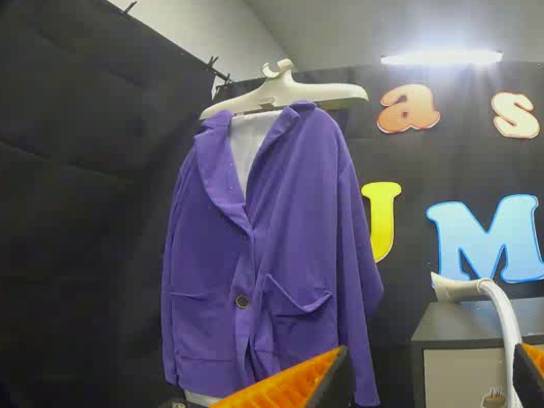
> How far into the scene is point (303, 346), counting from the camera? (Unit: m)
0.47 metres
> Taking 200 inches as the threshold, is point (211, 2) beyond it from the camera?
no
